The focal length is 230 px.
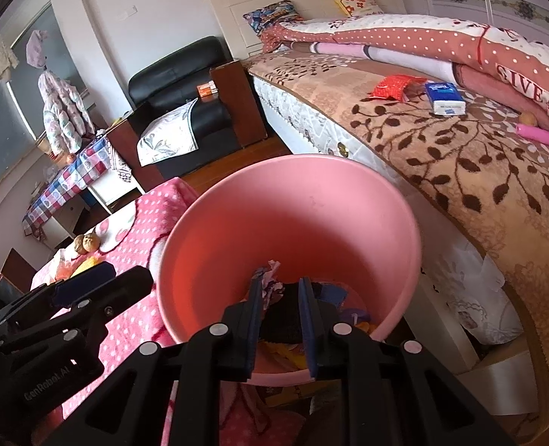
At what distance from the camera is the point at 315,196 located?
0.904ft

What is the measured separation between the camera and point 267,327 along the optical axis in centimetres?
29.6

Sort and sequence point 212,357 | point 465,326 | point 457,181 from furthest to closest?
1. point 465,326
2. point 457,181
3. point 212,357

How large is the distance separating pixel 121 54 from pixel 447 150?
2.207 metres

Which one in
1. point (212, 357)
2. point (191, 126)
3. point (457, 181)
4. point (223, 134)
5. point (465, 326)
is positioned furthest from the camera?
point (223, 134)

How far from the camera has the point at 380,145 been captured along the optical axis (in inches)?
11.77

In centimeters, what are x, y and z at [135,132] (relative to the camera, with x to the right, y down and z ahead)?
(-82.4, -53.2, 113.1)

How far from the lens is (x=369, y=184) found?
0.205m

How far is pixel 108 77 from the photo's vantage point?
125.3cm

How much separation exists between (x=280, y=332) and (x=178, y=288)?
157 mm

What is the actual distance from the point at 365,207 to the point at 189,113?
1.272 meters

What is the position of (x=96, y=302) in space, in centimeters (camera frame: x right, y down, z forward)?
(-8.7, 3.8, 8.5)

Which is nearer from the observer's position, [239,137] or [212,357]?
[212,357]

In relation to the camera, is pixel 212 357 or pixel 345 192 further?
pixel 345 192

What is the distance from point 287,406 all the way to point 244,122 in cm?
135.0

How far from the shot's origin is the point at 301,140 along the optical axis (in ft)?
2.585

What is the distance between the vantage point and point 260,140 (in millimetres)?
1394

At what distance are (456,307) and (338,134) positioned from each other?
0.405 meters

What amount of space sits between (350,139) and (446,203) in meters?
0.261

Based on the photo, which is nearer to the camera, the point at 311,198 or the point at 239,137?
the point at 311,198

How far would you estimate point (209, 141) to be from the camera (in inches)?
50.80

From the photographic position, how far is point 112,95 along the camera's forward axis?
4.490ft

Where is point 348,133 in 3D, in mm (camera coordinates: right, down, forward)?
(145, -177, 421)
